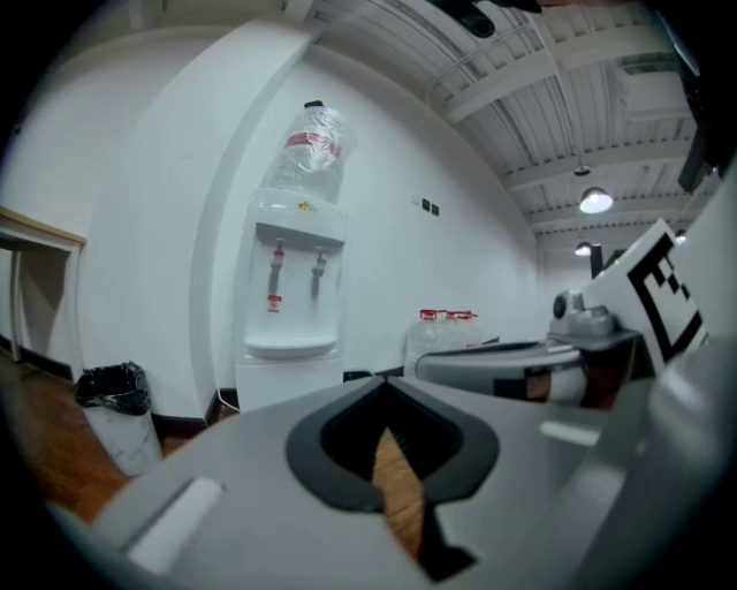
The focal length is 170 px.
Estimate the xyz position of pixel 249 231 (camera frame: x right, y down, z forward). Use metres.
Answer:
(-0.284, -0.141, 0.337)

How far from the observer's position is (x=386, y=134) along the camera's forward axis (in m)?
1.090

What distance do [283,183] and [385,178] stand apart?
2.821ft

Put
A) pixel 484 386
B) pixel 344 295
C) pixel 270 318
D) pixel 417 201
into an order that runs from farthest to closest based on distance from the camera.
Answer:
pixel 417 201 → pixel 344 295 → pixel 270 318 → pixel 484 386

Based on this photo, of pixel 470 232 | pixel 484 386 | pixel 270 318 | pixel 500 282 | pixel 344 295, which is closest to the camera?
pixel 484 386

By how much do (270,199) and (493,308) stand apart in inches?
94.53

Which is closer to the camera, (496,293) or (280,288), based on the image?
(280,288)

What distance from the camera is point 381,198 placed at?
3.405 ft

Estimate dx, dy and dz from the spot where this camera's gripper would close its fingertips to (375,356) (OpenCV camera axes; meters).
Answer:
(0.010, 0.321, 0.858)

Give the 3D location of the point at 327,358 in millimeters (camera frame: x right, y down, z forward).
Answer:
(-122, 180, 440)

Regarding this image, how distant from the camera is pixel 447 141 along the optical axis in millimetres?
1620

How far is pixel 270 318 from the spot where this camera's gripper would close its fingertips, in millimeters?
382

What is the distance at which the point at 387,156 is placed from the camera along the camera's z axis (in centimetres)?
108.2

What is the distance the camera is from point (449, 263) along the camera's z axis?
4.629ft

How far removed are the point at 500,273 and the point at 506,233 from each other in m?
0.889

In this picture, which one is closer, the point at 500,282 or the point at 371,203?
the point at 371,203

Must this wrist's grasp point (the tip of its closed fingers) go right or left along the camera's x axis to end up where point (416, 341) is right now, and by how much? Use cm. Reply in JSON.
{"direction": "right", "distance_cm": 24.8}

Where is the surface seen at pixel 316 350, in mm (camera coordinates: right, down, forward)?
(-141, 146, 407)

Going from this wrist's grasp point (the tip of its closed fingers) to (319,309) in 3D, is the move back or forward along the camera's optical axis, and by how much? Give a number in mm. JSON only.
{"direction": "forward", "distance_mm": 350}

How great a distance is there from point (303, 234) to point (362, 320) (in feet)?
2.023

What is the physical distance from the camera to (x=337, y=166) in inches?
20.27

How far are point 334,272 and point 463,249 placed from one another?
4.950 feet

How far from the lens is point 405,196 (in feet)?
3.797

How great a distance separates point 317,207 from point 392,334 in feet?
2.713

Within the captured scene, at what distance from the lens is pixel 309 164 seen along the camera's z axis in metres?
0.447

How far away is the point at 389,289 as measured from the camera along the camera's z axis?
104.4cm
